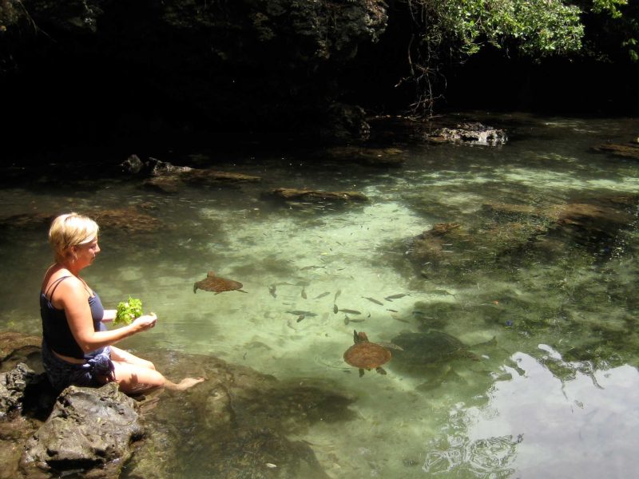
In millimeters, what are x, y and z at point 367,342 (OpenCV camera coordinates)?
(385, 824, 4289)

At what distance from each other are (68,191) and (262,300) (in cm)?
461

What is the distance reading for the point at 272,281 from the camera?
5.46m

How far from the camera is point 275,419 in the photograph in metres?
3.44

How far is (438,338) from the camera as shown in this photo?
4.41 meters

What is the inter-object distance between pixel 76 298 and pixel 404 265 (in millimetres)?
3695

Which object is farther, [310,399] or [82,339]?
[310,399]

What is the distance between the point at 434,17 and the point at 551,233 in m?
8.31

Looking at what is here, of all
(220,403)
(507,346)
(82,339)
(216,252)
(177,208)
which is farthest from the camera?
(177,208)

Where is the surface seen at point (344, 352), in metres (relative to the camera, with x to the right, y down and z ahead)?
(0.20, 0.89, 4.22)

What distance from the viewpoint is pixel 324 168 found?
9906 millimetres

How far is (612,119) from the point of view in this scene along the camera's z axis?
1609 centimetres

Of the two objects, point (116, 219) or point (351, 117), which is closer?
point (116, 219)

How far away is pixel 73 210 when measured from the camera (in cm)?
736

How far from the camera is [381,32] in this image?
38.9 ft

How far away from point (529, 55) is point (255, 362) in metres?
16.1

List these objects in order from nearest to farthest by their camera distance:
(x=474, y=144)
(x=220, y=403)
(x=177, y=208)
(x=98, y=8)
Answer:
1. (x=220, y=403)
2. (x=177, y=208)
3. (x=98, y=8)
4. (x=474, y=144)

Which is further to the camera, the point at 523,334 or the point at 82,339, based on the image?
the point at 523,334

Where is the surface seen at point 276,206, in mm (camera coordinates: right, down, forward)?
(-612, -475, 7711)

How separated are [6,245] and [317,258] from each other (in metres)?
3.54

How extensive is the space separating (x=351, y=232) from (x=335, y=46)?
570 centimetres

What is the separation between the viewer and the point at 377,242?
6531 mm

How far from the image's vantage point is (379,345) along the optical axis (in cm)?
426
